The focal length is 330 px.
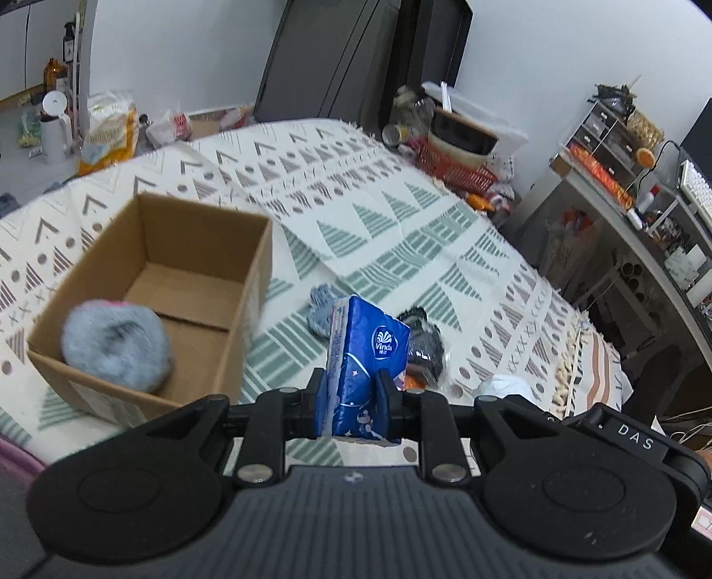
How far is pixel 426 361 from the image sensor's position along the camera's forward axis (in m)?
0.294

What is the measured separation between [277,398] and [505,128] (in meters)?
0.839

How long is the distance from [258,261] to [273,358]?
0.326 ft

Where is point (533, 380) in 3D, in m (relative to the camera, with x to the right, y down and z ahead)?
(0.258, 0.117, 0.412)

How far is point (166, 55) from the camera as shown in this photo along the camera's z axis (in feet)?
2.881

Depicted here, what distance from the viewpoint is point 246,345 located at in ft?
0.853

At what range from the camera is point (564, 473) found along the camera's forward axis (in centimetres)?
5.2

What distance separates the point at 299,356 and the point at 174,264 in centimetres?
17.0

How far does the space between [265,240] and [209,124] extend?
4.383ft

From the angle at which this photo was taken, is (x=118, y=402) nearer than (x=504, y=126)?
Yes

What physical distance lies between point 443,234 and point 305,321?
0.314 metres

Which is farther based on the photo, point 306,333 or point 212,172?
point 212,172

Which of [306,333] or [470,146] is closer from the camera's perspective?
[306,333]

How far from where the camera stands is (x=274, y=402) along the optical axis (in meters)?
0.093

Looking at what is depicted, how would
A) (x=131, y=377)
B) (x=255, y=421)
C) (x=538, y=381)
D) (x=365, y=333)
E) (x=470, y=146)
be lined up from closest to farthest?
(x=255, y=421) < (x=365, y=333) < (x=131, y=377) < (x=538, y=381) < (x=470, y=146)

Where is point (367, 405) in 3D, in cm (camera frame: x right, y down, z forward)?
(0.6, 4.5, 13.5)

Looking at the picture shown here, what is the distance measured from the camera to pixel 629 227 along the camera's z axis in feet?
1.477

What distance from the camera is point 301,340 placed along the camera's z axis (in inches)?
12.78

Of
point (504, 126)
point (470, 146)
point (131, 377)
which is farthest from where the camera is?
point (504, 126)

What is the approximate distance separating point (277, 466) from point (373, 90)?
86.1cm

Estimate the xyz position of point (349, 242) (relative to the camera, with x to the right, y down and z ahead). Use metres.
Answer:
(-0.003, -0.075, 0.451)

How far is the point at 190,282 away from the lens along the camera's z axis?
32.2 cm

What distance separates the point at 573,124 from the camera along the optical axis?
718mm
